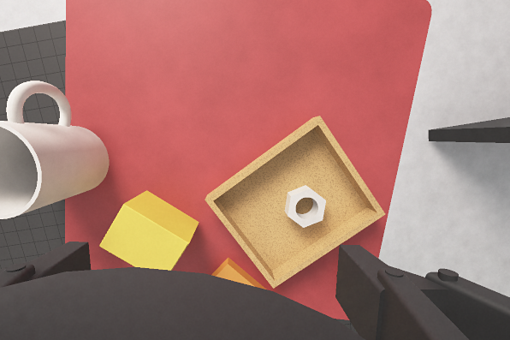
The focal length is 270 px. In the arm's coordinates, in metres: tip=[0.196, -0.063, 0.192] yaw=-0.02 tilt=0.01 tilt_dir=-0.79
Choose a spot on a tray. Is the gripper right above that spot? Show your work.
Tray: pixel (267, 199)
Going straight down, the gripper lands at: (229, 186)
Gap right in the picture: about 0.044 m
Gap up in the picture: about -0.019 m
Picture right, in the arm's axes = (cos(yaw), sin(yaw)) = (cos(-0.02), sin(-0.02)) = (1.000, -0.020)
Picture up, in the arm's axes = (-sin(yaw), cos(yaw)) = (0.020, 1.000)
Move = gap right * picture right + gap up * picture up = 0.044 * (1.000, -0.020) + (-0.019) * (0.020, 1.000) = (0.044, -0.020) m
Target = tip + move = (0.196, -0.063) + (0.044, -0.020) = (0.240, -0.083) m
Distance to move = sqrt(0.044^2 + (-0.020)^2) = 0.048 m
Lined up (within 0.02 m)? 0.048 >= 0.02, so no
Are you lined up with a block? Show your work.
Block: pixel (149, 233)
Going straight down, the gripper lands at: (229, 186)
Gap right in the picture: about -0.073 m
Gap up in the picture: about -0.037 m
Picture right, in the arm's axes = (cos(yaw), sin(yaw)) = (cos(-0.02), sin(-0.02)) = (1.000, -0.020)
Picture up, in the arm's axes = (-sin(yaw), cos(yaw)) = (0.020, 1.000)
Move = gap right * picture right + gap up * picture up = -0.073 * (1.000, -0.020) + (-0.037) * (0.020, 1.000) = (-0.074, -0.036) m
Target = tip + move = (0.196, -0.063) + (-0.074, -0.036) = (0.122, -0.099) m
Distance to move = sqrt((-0.074)^2 + (-0.036)^2) = 0.082 m
Lined up (within 0.02 m)? 0.082 >= 0.02, so no
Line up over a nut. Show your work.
Nut: pixel (310, 215)
Going straight down, the gripper lands at: (229, 186)
Gap right in the picture: about 0.092 m
Gap up in the picture: about -0.034 m
Picture right, in the arm's axes = (cos(yaw), sin(yaw)) = (cos(-0.02), sin(-0.02)) = (1.000, -0.020)
Picture up, in the arm's axes = (-sin(yaw), cos(yaw)) = (0.020, 1.000)
Move = gap right * picture right + gap up * picture up = 0.092 * (1.000, -0.020) + (-0.034) * (0.020, 1.000) = (0.091, -0.036) m
Target = tip + move = (0.196, -0.063) + (0.091, -0.036) = (0.287, -0.099) m
Distance to move = sqrt(0.091^2 + (-0.036)^2) = 0.098 m
Lined up before the move (within 0.02 m)? 0.098 >= 0.02, so no
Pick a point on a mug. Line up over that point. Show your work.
Mug: pixel (13, 167)
Going straight down, the gripper lands at: (229, 186)
Gap right in the picture: about -0.209 m
Gap up in the picture: about 0.021 m
Picture right, in the arm's axes = (cos(yaw), sin(yaw)) = (cos(-0.02), sin(-0.02)) = (1.000, -0.020)
Picture up, in the arm's axes = (-sin(yaw), cos(yaw)) = (0.020, 1.000)
Move = gap right * picture right + gap up * picture up = -0.209 * (1.000, -0.020) + 0.021 * (0.020, 1.000) = (-0.209, 0.025) m
Target = tip + move = (0.196, -0.063) + (-0.209, 0.025) = (-0.013, -0.038) m
Distance to move = sqrt((-0.209)^2 + 0.025^2) = 0.210 m
Lined up before the move (within 0.02 m)? 0.210 >= 0.02, so no
